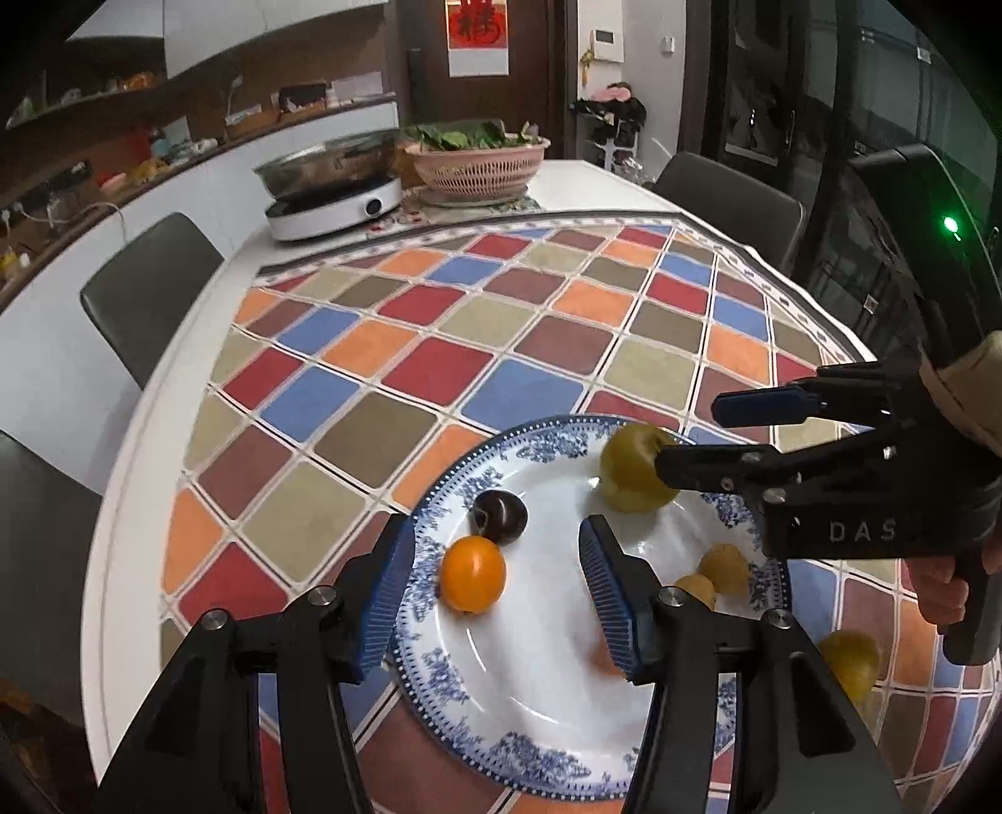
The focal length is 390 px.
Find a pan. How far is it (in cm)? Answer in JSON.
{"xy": [336, 165], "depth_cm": 43.4}
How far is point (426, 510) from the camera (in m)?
0.203
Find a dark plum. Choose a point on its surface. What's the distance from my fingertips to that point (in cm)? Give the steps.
Where the fingertips would meet: pixel (496, 526), depth ≈ 13.1 cm
Dark plum: pixel (497, 513), depth ≈ 18.9 cm
Ahead = object depth - fingertip depth = 18.9 - 13.1 = 5.8 cm
Right of the fingertips ≈ 0.1 cm
Down from the fingertips ≈ 0.9 cm
Distance = sqrt(ahead^2 + right^2 + down^2) = sqrt(5.8^2 + 0.1^2 + 0.9^2) = 5.9 cm
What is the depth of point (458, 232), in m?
0.487
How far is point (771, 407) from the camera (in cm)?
15.2
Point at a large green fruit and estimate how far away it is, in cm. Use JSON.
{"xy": [632, 469], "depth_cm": 18.3}
